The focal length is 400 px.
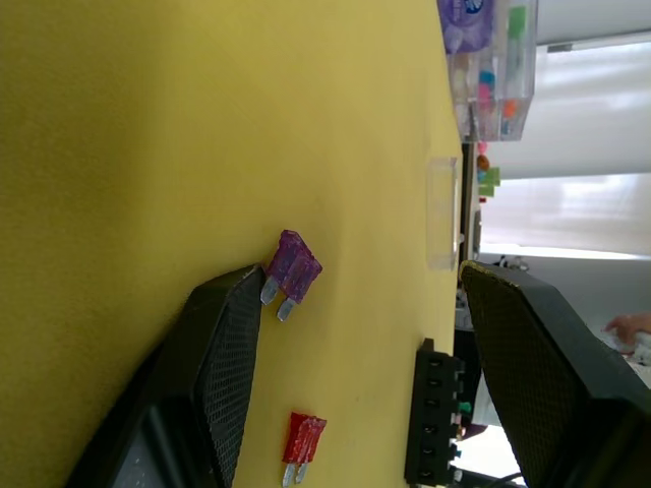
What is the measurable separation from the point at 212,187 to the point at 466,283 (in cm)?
6.2

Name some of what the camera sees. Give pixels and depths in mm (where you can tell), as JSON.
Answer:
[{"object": "clear cover", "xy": [441, 212]}, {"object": "red fuse", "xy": [302, 438], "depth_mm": 114}]

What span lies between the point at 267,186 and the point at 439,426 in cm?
25.1

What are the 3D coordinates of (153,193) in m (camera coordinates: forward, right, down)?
(0.069, -0.029, -0.008)

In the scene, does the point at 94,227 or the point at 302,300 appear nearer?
the point at 94,227

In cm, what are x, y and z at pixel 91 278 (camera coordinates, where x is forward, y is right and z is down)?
(6.1, -3.5, 0.6)

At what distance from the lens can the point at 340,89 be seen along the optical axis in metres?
0.141

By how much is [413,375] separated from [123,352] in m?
0.263

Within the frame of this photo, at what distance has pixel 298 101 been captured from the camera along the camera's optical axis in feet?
0.370

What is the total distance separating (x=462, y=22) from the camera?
0.464m

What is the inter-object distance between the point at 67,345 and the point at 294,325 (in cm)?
6.4

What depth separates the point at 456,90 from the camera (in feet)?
1.912

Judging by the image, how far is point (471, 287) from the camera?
9.1 centimetres

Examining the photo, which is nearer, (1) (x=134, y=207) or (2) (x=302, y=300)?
(1) (x=134, y=207)

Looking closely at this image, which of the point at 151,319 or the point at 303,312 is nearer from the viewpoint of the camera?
the point at 151,319

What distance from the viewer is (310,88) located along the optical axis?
12.0 cm

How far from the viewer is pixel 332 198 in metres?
0.138

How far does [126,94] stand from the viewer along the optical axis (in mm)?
63
